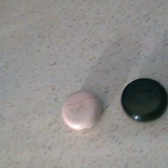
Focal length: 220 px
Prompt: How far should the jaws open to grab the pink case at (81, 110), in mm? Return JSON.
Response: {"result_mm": 48}

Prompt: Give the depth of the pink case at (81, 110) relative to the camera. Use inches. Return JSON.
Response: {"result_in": 10.1}

